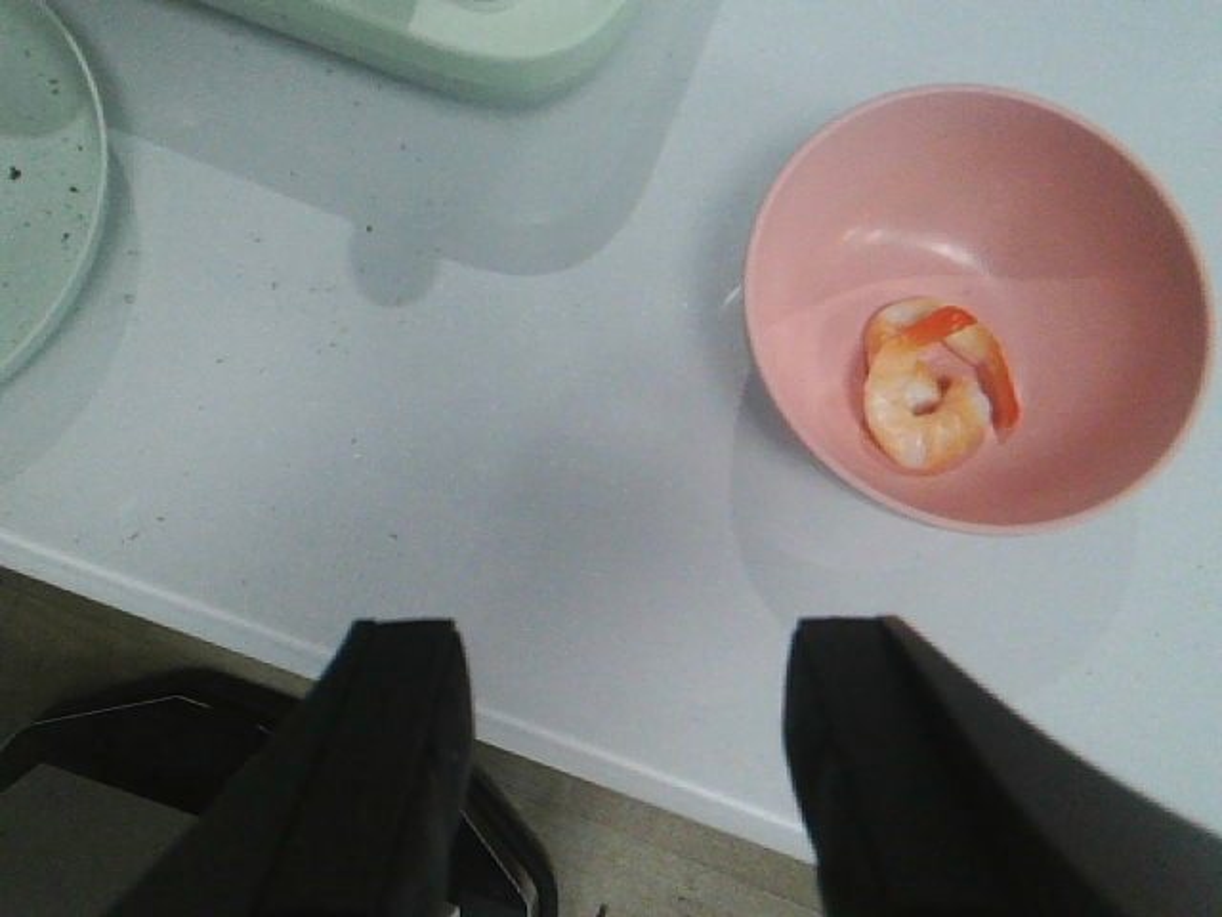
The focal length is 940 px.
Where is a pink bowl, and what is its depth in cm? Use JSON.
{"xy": [982, 199], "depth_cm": 30.6}
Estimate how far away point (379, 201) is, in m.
0.329
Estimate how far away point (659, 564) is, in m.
0.307
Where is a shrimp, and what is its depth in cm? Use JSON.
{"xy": [927, 421], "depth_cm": 30.2}
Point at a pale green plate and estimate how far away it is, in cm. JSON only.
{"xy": [52, 132], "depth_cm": 32.0}
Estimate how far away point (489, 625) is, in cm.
30.0
